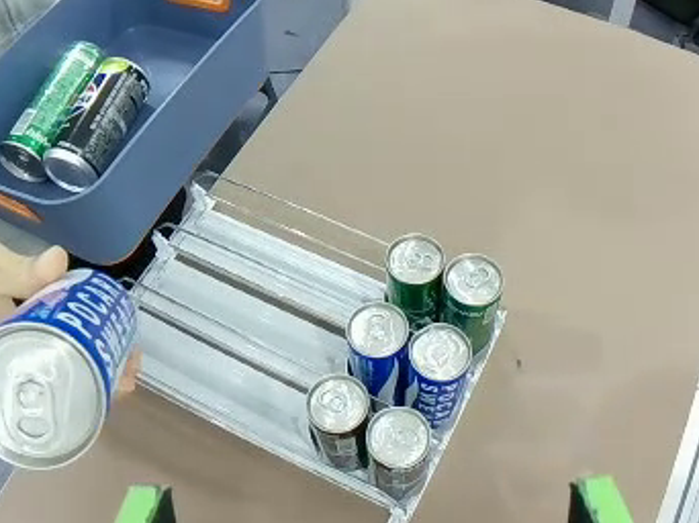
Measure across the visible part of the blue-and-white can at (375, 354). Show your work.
Actual size ≈ 4.5 cm
Opposite edges: (350, 354), (405, 354)
Apparent size = 405 - 350 = 55 px
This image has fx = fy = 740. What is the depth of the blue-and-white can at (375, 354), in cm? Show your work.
Depth = focal length · actual size / apparent size = 740 · 4.5 / 55 = 60.5 cm
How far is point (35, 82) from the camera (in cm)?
59.3
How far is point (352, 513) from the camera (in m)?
0.66
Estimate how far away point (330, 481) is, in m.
0.68
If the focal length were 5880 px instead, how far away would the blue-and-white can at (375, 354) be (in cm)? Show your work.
Depth = focal length · actual size / apparent size = 5880 · 4.5 / 55 = 481.1 cm
